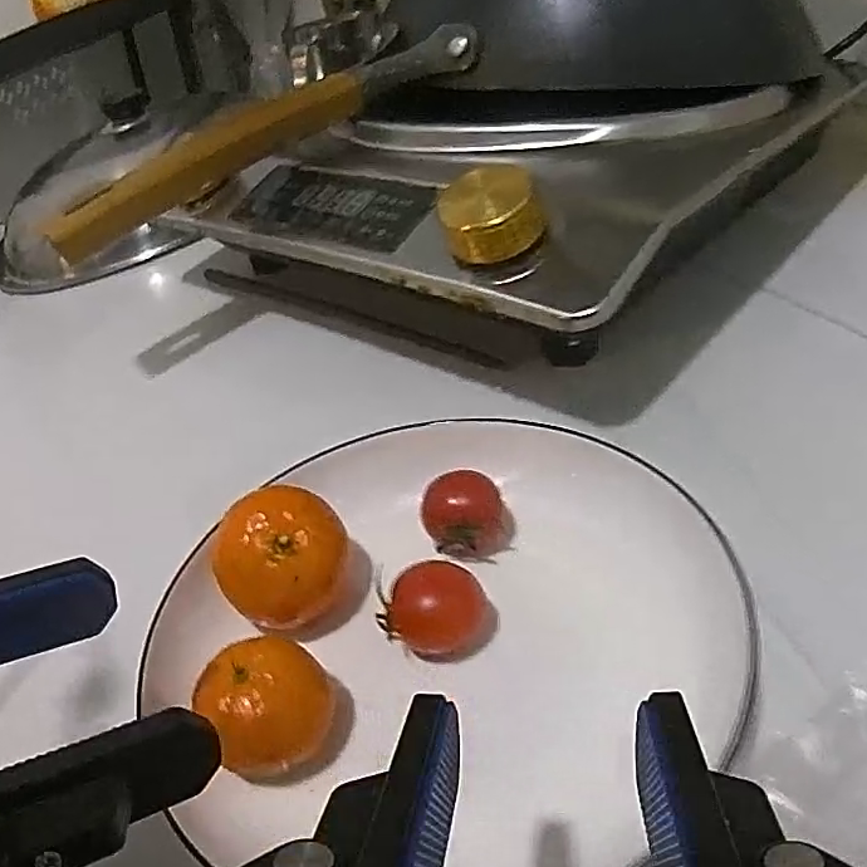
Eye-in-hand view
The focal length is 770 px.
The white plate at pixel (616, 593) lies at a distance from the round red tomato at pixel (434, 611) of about 5.8 centimetres.
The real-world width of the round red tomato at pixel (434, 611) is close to 3.0 centimetres.
